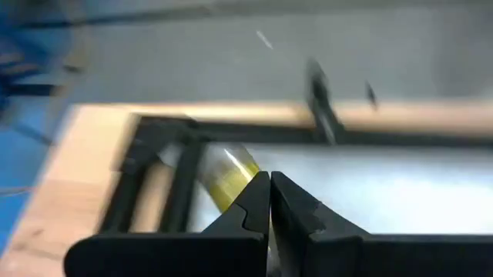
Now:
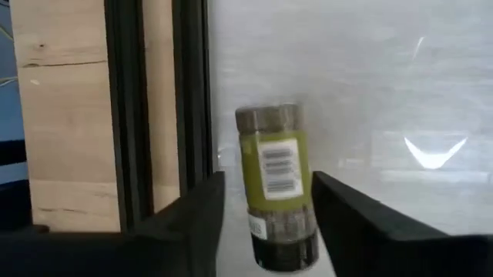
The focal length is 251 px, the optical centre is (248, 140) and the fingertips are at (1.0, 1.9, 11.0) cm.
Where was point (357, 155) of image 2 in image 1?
out of view
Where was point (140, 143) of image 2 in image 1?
out of view
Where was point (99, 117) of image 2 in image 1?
out of view
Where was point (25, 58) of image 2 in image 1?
[20, 239]
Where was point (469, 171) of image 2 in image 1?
out of view
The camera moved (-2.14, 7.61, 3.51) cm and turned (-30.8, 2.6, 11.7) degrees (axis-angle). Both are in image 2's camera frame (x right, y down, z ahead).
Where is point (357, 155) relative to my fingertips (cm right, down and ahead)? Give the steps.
In image 1: out of view, so can't triangulate
Estimated depth ≈ 17.9 cm
Right of the camera = (x - centre x) · depth / focal length = (357 - 248) · 17.9 / 251 = 7.8 cm
Down from the camera = (y - centre y) · depth / focal length = (155 - 140) · 17.9 / 251 = 1.1 cm
Offset = (right, down, depth) - fingertips = (7.8, 1.1, 17.9) - (1.0, 1.9, 11.0) = (6.8, -0.8, 6.9) cm
Between the fingers? no
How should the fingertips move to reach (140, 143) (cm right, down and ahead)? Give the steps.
In image 1: out of view, so can't triangulate
Estimated depth ≈ 19.4 cm
Right of the camera = (x - centre x) · depth / focal length = (140 - 248) · 19.4 / 251 = -8.3 cm
Down from the camera = (y - centre y) · depth / focal length = (143 - 140) · 19.4 / 251 = 0.2 cm
Offset = (right, down, depth) - fingertips = (-8.3, 0.2, 19.4) - (1.0, 1.9, 11.0) = (-9.3, -1.7, 8.4) cm
Between the fingers? no
